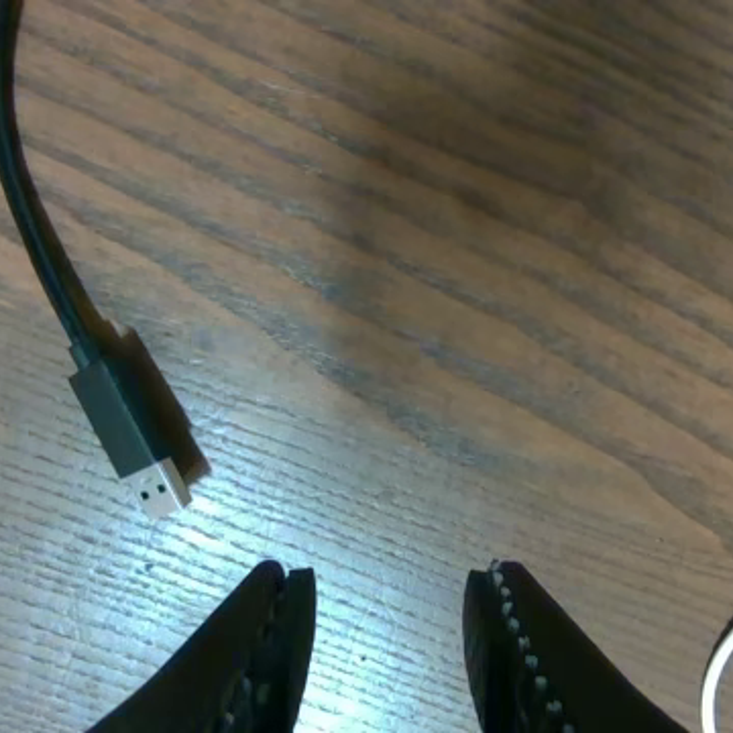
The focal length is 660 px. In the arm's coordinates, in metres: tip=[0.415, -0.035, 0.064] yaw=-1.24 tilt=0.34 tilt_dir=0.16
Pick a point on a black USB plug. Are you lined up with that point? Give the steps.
Black USB plug: at (131, 406)
Where the gripper would land: (370, 466)
Gap right in the image ≈ -0.056 m
Gap up in the image ≈ 0.017 m
Image right, in the arm's axes = (cos(yaw), sin(yaw)) = (cos(-1.24), sin(-1.24)) = (0.325, -0.946)
Image up, in the arm's axes = (-sin(yaw), cos(yaw)) = (0.946, 0.325)
Move = gap right * image right + gap up * image up = -0.056 * (0.325, -0.946) + 0.017 * (0.946, 0.325) = (-0.002, 0.059) m
Target = tip + move = (0.415, -0.035) + (-0.002, 0.059) = (0.413, 0.024) m
Distance to move = sqrt((-0.002)^2 + 0.059^2) = 0.059 m
Lined up (within 0.02 m)? 0.059 >= 0.02, so no
